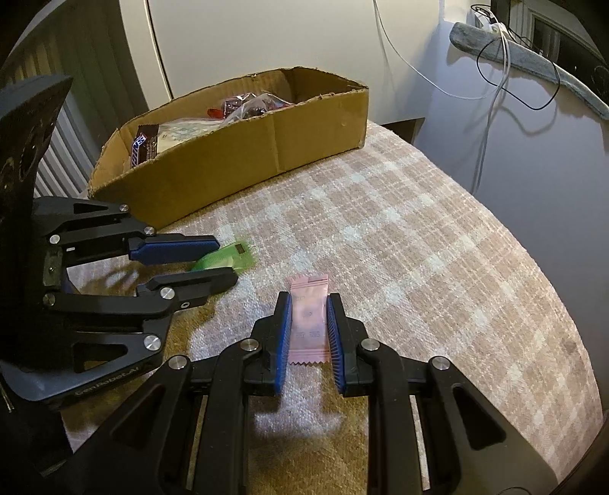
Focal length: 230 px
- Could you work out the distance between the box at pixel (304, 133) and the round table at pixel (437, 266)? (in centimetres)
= 14.2
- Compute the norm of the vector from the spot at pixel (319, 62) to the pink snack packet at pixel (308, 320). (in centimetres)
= 43.1
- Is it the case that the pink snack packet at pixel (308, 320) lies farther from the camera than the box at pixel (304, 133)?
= no
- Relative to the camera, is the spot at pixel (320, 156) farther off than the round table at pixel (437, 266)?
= yes
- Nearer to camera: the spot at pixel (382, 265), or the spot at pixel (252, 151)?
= spot at pixel (382, 265)
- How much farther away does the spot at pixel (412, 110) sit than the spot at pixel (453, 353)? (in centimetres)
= 40.5
